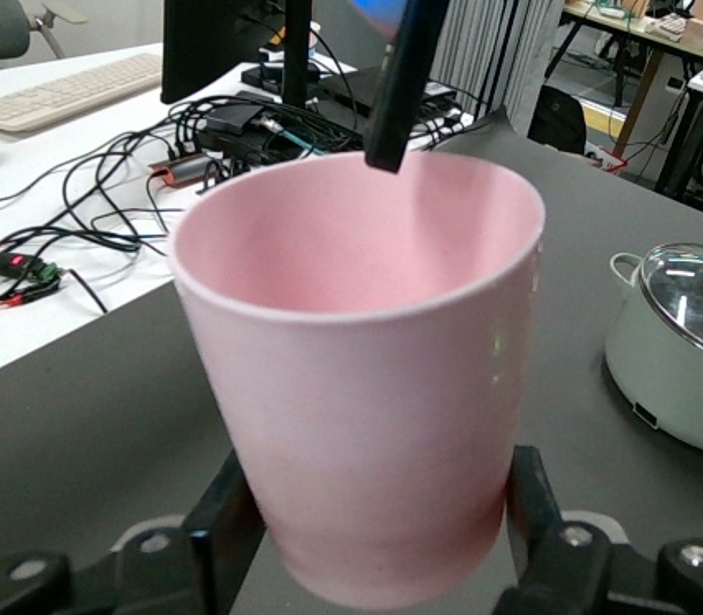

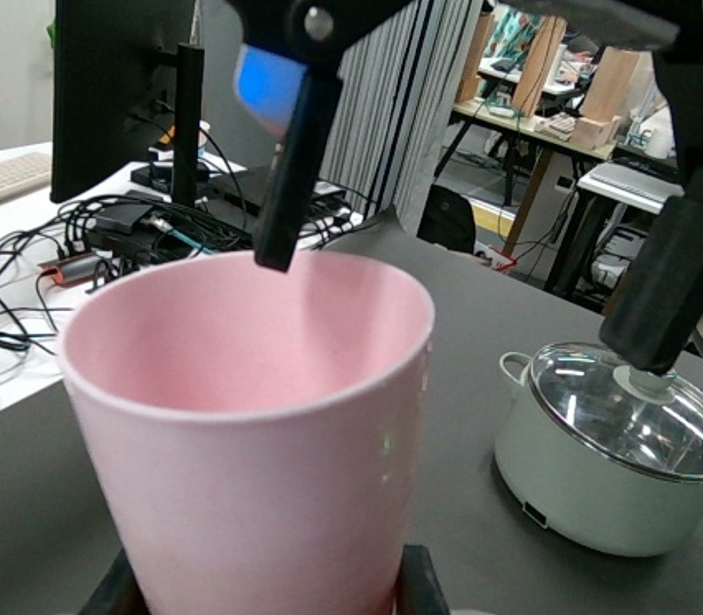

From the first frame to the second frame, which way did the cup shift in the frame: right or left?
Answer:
Left.
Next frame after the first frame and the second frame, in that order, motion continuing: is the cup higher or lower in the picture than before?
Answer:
Lower.
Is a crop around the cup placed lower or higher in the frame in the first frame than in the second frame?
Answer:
Higher.
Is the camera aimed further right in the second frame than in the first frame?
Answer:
Yes.
